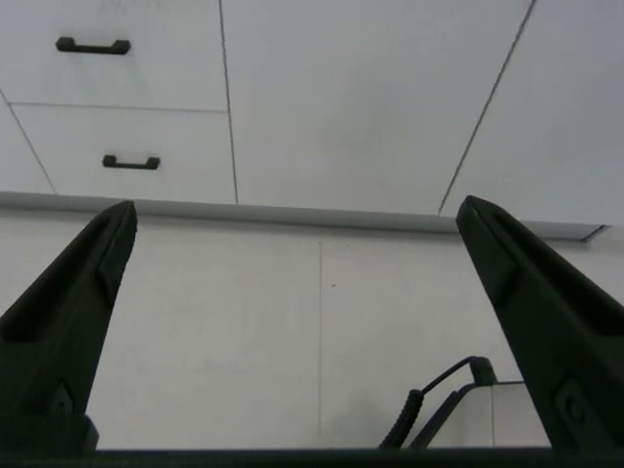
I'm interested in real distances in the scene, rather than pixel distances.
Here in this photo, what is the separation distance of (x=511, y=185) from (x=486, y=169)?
0.199 ft

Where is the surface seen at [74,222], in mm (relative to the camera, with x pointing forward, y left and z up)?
(847, 498, 23)

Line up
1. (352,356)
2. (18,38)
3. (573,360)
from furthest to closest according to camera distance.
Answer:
1. (352,356)
2. (18,38)
3. (573,360)

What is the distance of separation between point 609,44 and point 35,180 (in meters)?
0.90

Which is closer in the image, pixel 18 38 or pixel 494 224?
pixel 494 224

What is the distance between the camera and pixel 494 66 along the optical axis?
0.58 metres

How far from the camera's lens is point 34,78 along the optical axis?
1.916ft

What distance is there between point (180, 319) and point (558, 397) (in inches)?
27.68

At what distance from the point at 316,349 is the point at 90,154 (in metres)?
0.51

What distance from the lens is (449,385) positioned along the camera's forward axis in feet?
2.30

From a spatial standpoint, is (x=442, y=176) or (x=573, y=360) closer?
(x=573, y=360)

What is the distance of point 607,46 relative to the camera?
1.842 feet

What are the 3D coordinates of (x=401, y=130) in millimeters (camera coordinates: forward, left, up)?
(656, -132, 155)

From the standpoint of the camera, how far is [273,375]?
2.228ft

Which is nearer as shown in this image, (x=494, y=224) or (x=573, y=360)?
(x=573, y=360)

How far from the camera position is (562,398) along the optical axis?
9.1 cm

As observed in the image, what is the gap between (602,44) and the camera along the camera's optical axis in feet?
1.84

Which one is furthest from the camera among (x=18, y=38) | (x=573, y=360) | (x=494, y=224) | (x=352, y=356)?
(x=352, y=356)

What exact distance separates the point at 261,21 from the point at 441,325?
0.57 meters

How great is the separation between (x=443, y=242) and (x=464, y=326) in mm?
190

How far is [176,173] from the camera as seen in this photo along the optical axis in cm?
72.3

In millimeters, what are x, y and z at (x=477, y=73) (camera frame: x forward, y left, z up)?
(586, -218, 213)

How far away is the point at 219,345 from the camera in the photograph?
2.304 feet
